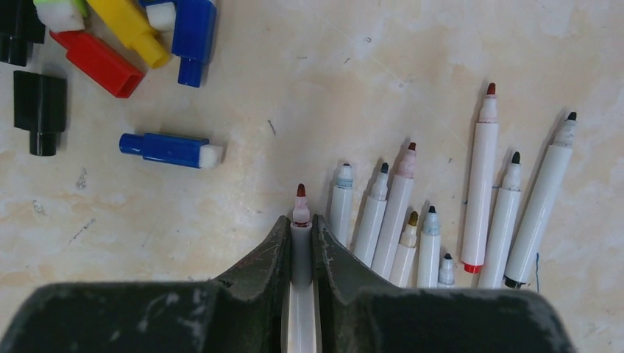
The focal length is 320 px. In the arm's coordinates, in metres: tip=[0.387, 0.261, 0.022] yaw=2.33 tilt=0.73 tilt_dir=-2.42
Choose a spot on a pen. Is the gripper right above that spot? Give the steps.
Pen: pixel (549, 182)
Where the gripper would land: (303, 220)
Error right in the image ≈ 0.113 m
Error up in the image ≈ 0.019 m
Image right, in the arm's axes = (cos(yaw), sin(yaw)) = (cos(2.33), sin(2.33)) = (-0.688, 0.725)
Image up, in the arm's axes = (-sin(yaw), cos(yaw)) = (-0.725, -0.688)
Move = error right × image right + error up × image up = 0.113 × (-0.688, 0.725) + 0.019 × (-0.725, -0.688) = (-0.092, 0.069) m
Goal = tip + move = (0.387, 0.261) + (-0.092, 0.069) = (0.295, 0.330) m
Length of the move = √((-0.092)² + 0.069²) = 0.115 m
Lined up (within 0.02 m)? 0.115 ≥ 0.02, so no
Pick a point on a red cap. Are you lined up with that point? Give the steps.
Red cap: pixel (92, 55)
Where the gripper would land: (303, 220)
Error right in the image ≈ -0.083 m
Error up in the image ≈ 0.071 m
Image right, in the arm's axes = (cos(yaw), sin(yaw)) = (cos(2.33), sin(2.33)) = (-0.688, 0.725)
Image up, in the arm's axes = (-sin(yaw), cos(yaw)) = (-0.725, -0.688)
Move = error right × image right + error up × image up = -0.083 × (-0.688, 0.725) + 0.071 × (-0.725, -0.688) = (0.006, -0.109) m
Goal = tip + move = (0.387, 0.261) + (0.006, -0.109) = (0.393, 0.152) m
Length of the move = √(0.006² + (-0.109)²) = 0.109 m
Lined up (within 0.02 m)? 0.109 ≥ 0.02, so no
